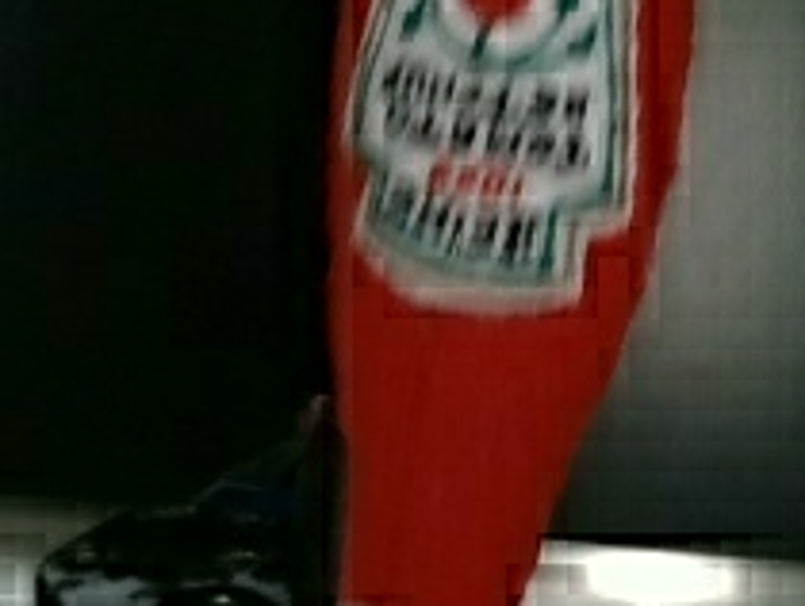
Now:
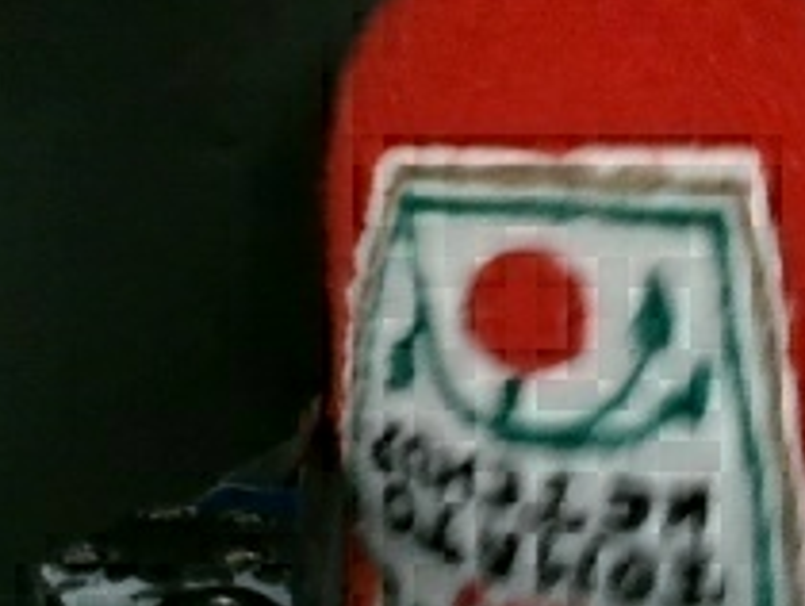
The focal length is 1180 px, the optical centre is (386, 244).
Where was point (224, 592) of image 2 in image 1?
on the gripper
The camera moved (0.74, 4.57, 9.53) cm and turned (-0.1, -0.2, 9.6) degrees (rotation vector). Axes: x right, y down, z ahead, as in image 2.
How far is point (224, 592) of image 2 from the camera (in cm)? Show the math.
Same point in image 1: it moves with the camera, so can't triangulate
Depth ~ 10.4 cm
